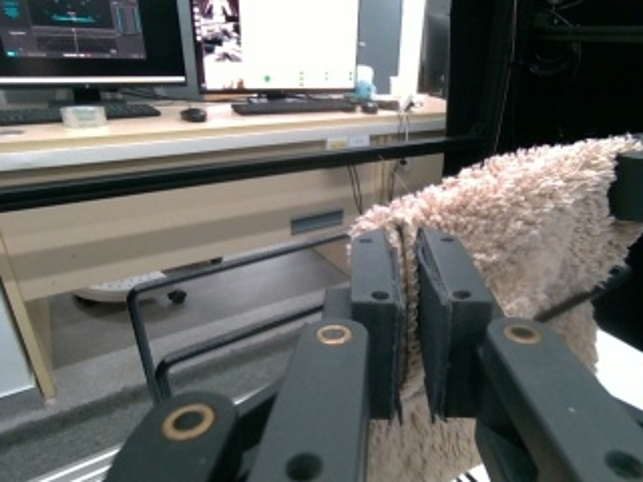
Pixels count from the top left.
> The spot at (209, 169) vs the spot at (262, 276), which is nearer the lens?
The spot at (209, 169).
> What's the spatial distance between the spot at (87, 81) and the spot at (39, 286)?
Approximately 0.66 meters.
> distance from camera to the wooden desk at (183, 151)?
Approximately 1.23 meters.
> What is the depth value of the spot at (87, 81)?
Approximately 1.43 meters.
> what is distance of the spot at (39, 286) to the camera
Approximately 1.23 meters.
